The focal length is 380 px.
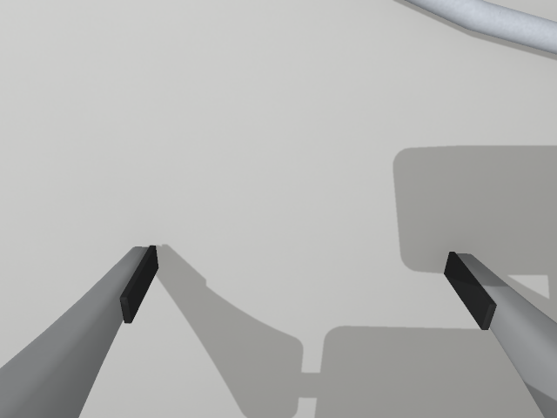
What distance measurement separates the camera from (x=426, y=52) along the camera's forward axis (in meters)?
0.101

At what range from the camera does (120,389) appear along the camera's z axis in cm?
15.1

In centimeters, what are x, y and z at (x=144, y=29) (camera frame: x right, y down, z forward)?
(-3.5, -4.7, 10.0)

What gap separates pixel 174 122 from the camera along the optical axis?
0.358 ft

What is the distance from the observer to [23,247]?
4.96 inches

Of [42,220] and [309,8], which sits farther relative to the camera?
[42,220]

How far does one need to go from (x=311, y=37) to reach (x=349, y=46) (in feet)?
0.034

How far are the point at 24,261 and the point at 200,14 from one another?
0.324 ft

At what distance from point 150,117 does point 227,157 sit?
0.024m

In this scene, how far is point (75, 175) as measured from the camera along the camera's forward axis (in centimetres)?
11.6

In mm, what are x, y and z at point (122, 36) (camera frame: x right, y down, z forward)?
(-41, -46, 100)

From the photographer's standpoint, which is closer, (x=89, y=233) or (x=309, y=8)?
(x=309, y=8)

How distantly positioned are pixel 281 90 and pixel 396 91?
0.032 meters

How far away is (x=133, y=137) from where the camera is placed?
0.111m

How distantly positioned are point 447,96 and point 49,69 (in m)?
0.110

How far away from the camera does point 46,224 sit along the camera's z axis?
0.402ft

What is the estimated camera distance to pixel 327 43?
3.95 inches

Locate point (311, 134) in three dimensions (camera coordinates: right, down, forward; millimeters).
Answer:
(9, -21, 110)

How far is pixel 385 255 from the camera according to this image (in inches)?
4.93

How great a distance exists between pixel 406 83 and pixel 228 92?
0.049 m
